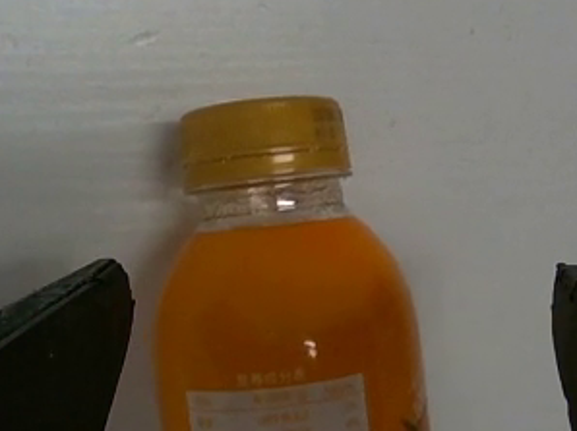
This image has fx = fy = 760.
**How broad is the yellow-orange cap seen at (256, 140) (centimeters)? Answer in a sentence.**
The physical width of the yellow-orange cap seen at (256, 140) comes out to 1.8 cm.

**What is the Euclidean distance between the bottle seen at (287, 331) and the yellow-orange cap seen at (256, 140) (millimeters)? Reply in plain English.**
Straight-line distance, the bottle seen at (287, 331) to the yellow-orange cap seen at (256, 140): 42 mm.

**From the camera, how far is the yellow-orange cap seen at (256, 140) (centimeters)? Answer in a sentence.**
The z-distance from the camera to the yellow-orange cap seen at (256, 140) is 16.6 cm.

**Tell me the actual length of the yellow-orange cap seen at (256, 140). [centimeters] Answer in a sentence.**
The estimated length of the yellow-orange cap seen at (256, 140) is 3.7 cm.

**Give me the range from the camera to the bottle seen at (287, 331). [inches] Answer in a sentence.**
The bottle seen at (287, 331) sits 6.1 in from the camera.

